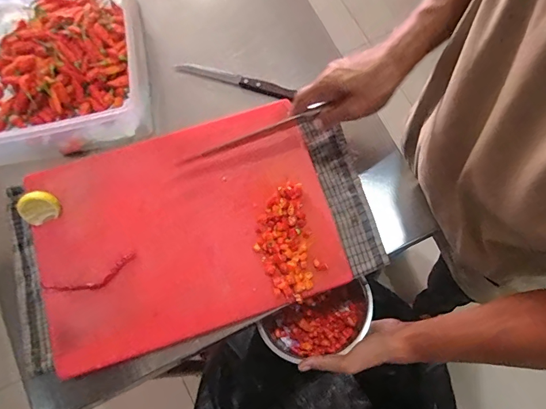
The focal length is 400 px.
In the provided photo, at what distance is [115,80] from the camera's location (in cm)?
66.4

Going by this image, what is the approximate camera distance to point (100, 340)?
0.529 meters

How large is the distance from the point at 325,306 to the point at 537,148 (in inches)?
15.58

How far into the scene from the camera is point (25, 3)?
737 mm

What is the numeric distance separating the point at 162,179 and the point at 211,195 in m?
0.067

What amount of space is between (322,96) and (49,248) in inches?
16.04

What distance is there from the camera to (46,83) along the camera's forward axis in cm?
65.1

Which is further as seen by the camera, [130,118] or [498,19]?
[130,118]

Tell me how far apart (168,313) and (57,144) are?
29.6 centimetres

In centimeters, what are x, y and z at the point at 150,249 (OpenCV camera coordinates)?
(-15.7, 6.4, 56.2)

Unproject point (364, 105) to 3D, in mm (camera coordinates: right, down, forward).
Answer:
(110, -114, 478)

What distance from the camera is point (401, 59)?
451mm

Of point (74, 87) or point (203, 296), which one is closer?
point (203, 296)

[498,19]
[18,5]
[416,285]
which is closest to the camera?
[498,19]

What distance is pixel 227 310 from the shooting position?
52.8 cm

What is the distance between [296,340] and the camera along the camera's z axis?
1.880 ft

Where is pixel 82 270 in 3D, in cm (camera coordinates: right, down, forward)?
(-24.1, 9.1, 56.2)

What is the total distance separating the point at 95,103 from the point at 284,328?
1.426 ft

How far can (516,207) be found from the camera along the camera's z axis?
1.103ft

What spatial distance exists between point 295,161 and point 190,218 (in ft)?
0.543

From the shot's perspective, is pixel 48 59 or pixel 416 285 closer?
pixel 48 59

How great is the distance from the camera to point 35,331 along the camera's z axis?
1.831 feet

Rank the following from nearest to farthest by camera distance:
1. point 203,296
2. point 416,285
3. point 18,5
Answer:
point 203,296 < point 18,5 < point 416,285
